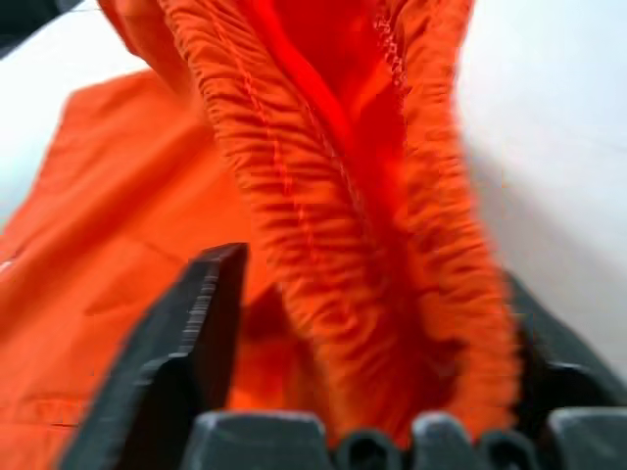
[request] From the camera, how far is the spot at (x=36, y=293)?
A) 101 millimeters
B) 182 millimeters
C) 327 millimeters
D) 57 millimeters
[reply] B
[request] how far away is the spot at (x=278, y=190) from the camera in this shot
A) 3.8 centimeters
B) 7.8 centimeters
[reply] B
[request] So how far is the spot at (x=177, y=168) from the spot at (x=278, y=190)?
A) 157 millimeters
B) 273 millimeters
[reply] A
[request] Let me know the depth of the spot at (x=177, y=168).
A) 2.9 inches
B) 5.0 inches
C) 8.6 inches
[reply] C
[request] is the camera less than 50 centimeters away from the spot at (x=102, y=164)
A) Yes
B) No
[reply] A
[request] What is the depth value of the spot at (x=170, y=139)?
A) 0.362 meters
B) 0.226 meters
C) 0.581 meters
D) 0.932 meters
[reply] B
